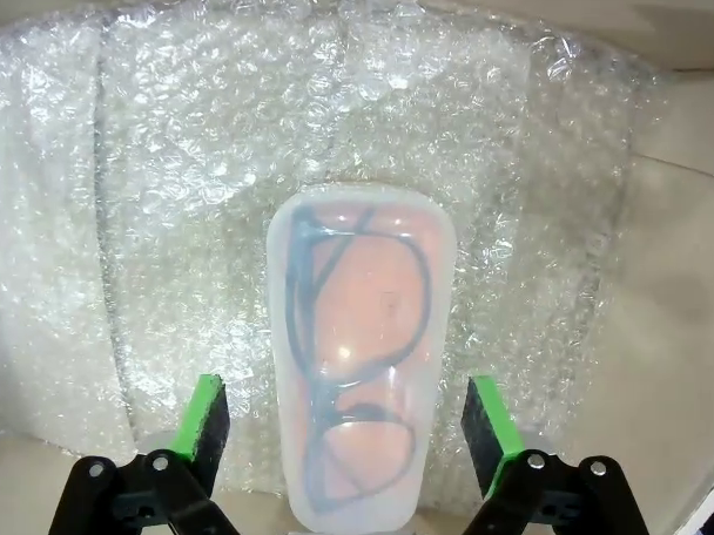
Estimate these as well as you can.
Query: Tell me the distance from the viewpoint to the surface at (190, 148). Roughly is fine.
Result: ~15 cm
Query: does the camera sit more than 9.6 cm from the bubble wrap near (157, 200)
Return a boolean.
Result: True
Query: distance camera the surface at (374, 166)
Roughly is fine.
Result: ~15 cm
